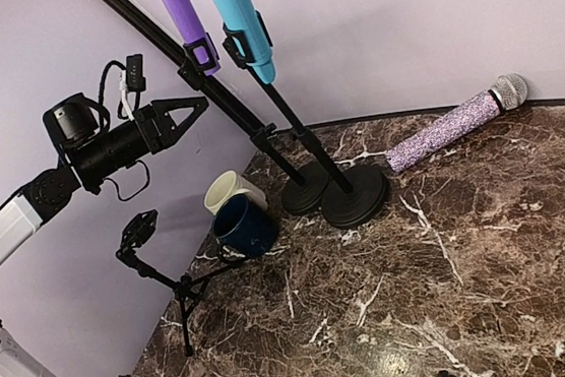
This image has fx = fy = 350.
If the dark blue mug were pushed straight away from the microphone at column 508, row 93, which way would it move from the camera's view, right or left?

Left

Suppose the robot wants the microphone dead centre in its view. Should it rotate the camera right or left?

Right

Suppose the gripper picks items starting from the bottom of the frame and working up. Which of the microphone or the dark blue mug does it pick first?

The dark blue mug

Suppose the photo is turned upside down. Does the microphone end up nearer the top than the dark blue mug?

No

